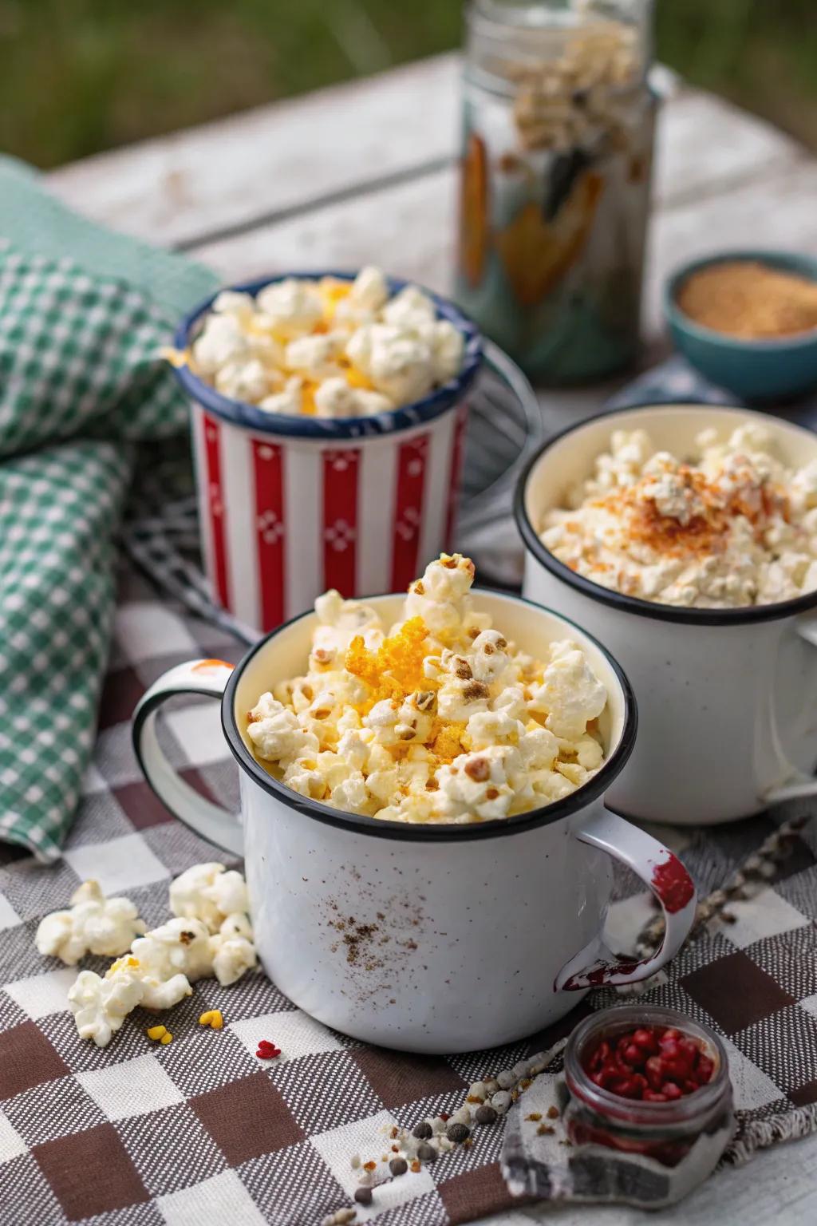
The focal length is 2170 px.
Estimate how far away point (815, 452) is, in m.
0.582
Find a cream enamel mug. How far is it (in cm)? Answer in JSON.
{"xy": [418, 880], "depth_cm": 47.3}
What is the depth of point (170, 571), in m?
0.654
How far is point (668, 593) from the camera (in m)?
0.538
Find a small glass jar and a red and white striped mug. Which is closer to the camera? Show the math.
Small glass jar: at (641, 1121), depth: about 46.2 cm
Red and white striped mug: at (322, 486), depth: about 59.7 cm
Depths: 46.2 < 59.7
Closer: small glass jar
